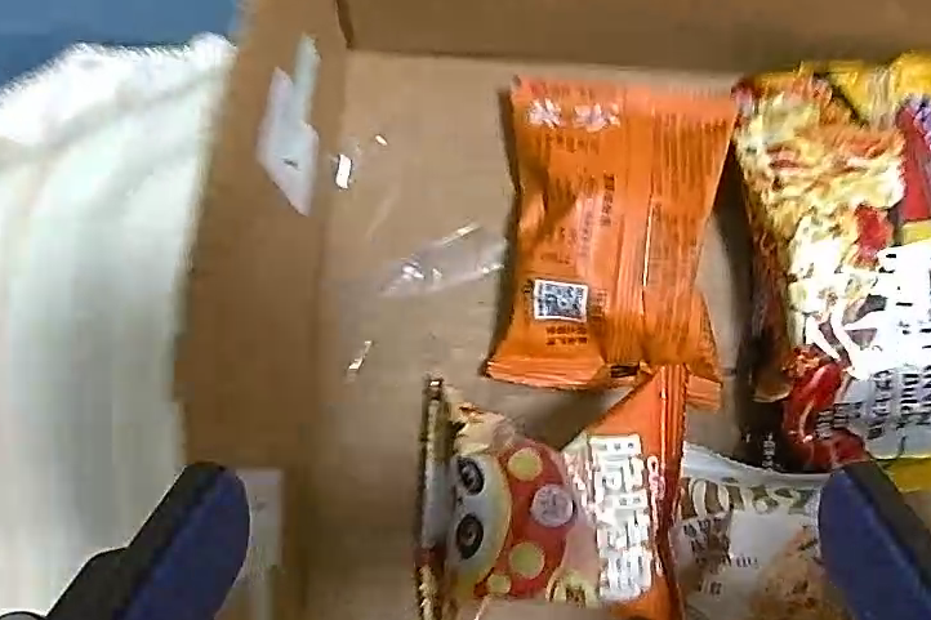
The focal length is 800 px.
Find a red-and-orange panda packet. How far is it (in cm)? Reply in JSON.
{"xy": [552, 520], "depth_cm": 19.4}
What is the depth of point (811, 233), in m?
0.238
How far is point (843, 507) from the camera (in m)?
0.095
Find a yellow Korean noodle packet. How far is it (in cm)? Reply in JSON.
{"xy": [887, 275], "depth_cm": 23.3}
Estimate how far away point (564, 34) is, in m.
0.258
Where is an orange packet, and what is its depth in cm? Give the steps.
Pixel: (617, 236)
Edges: (600, 391), (621, 82)
Size in the image = √((621 - 600)² + (391 - 82)²) = 310 px
Actual size ≈ 10.1 cm
Distance from the camera = focal length × actual size / size in the image = 800 × 10.1 / 310 = 26.1 cm
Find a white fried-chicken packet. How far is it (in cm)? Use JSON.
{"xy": [745, 584], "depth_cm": 20.6}
